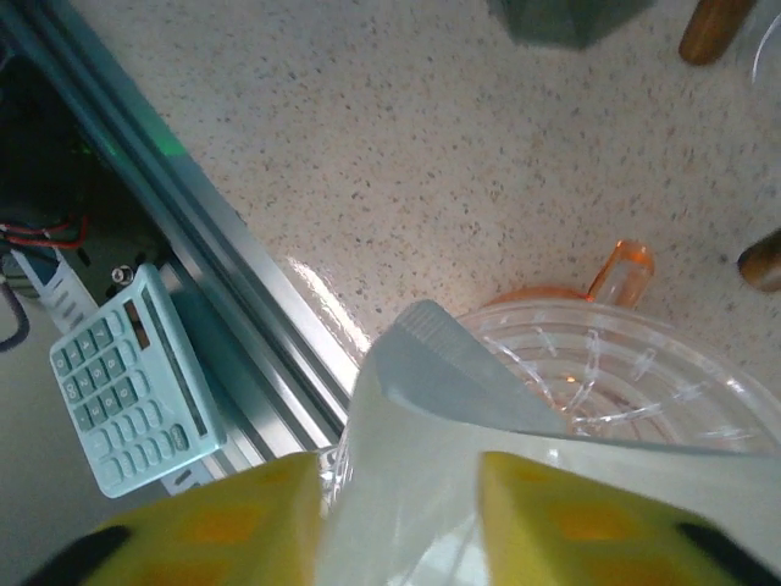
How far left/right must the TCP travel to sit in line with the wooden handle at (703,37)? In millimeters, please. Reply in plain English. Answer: The off-center distance of the wooden handle at (703,37) from the gripper centerline is 129 millimeters to the right.
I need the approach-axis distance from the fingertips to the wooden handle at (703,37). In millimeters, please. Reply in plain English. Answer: In the gripper's forward direction, the gap from the tips to the wooden handle at (703,37) measures 159 millimeters.
